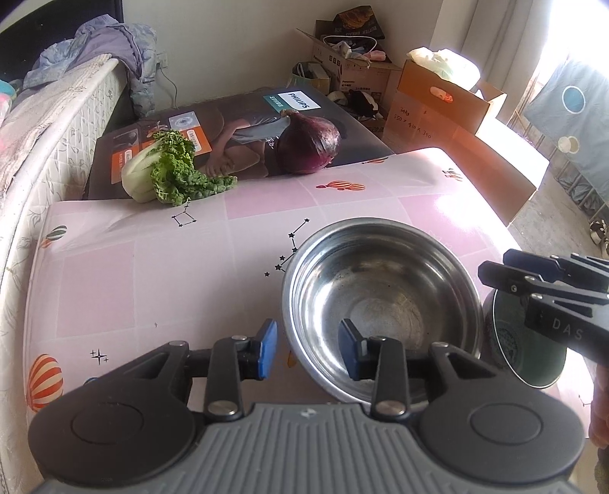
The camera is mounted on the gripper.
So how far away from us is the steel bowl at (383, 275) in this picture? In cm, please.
approximately 21.9 cm

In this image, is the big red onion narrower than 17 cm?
yes

